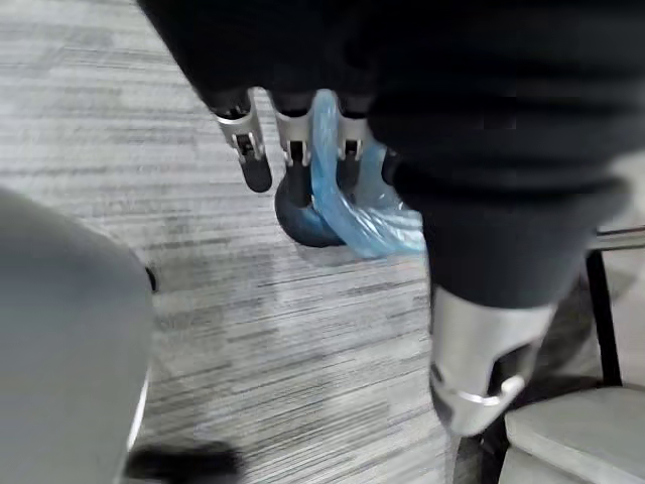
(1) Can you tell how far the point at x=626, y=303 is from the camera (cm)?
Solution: The camera is 80.8 cm from the point at x=626, y=303.
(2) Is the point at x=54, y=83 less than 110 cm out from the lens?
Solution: Yep.
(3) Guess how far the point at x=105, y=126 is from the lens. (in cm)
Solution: Somewhere near 48.8 cm.
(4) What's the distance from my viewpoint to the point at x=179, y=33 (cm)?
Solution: Depth: 6.6 cm.
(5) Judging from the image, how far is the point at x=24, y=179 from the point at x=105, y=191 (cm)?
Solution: I get 10.3 cm.
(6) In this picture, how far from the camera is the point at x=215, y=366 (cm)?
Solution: It's roughly 52.6 cm from the lens.
